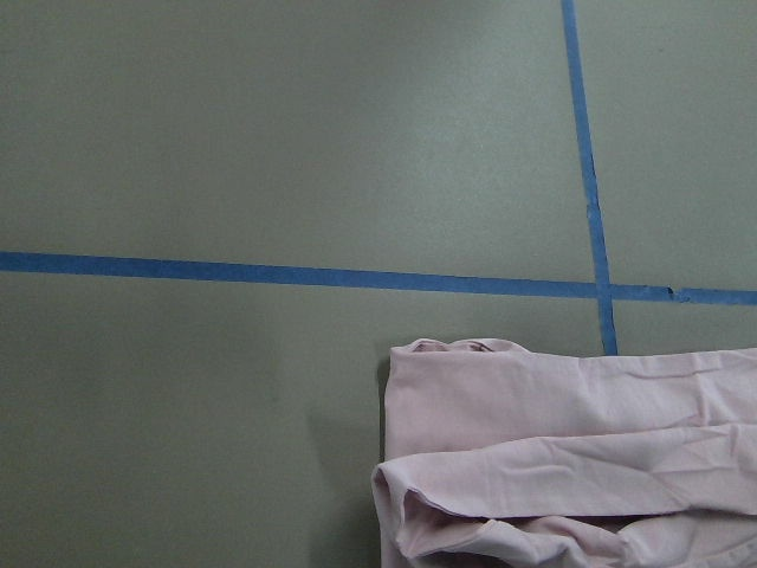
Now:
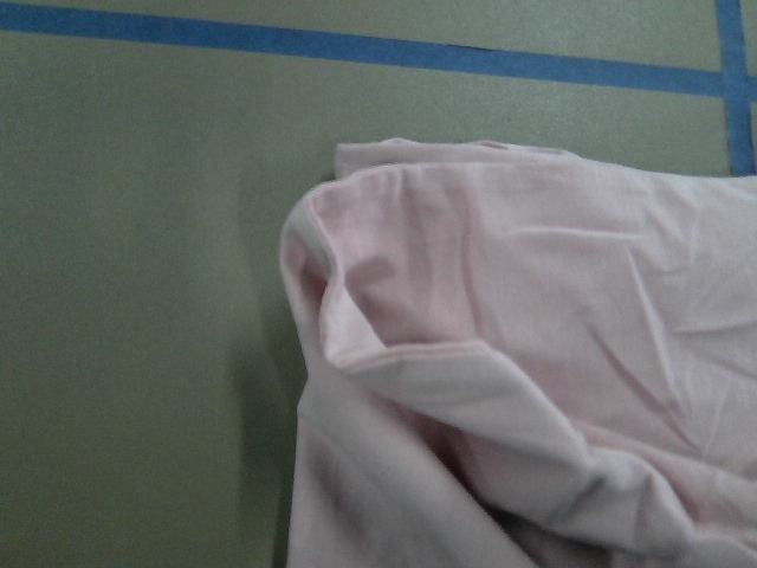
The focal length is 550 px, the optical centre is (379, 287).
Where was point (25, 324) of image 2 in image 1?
[213, 466]
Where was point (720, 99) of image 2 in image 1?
[595, 299]
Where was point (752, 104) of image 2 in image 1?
[613, 301]
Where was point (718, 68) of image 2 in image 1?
[593, 280]
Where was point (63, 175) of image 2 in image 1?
[227, 371]
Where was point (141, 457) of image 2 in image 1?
[288, 540]
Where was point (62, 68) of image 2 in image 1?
[220, 302]
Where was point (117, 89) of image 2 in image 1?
[255, 314]
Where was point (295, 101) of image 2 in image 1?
[359, 315]
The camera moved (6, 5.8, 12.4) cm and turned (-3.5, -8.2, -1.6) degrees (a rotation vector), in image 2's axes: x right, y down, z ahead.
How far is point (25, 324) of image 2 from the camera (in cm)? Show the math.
Match in image 1: (213, 466)
Lens distortion: small
Corrected for the turn = (213, 466) rotated by (3.5, 8.2, 1.6) degrees = (294, 421)
Parallax in x = 294 - 25 = 269 px
Pixels from centre = 294 - 379 = -85 px
Depth = (focal length * move right - pixels from centre * move ahead) / parallax = (550 * 6 - (-85) * 12.4) / 269 = (3300 - (-1054)) / 269 = 4354 / 269 = 16.2 cm
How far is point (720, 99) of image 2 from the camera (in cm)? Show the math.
Match in image 1: (595, 299)
Lens distortion: small
Corrected for the turn = (595, 299) rotated by (3.5, 8.2, 1.6) degrees = (692, 273)
Parallax in y = 273 - 99 = 174 px
Pixels from centre = 273 - 287 = -14 px
Depth = (focal length * move down - pixels from centre * move ahead) / parallax = (550 * 5.8 - (-14) * 12.4) / 174 = (3190 - (-173.6)) / 174 = 3363.6 / 174 = 19.3 cm
